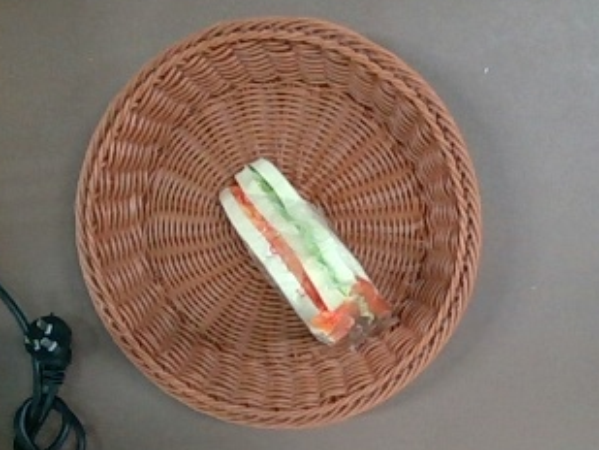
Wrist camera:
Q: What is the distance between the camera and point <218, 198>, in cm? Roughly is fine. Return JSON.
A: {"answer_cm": 58}
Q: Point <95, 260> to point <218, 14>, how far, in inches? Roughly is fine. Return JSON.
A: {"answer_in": 8}
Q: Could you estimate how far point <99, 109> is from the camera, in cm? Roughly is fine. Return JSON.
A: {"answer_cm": 60}
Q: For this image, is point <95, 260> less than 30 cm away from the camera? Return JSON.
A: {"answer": false}
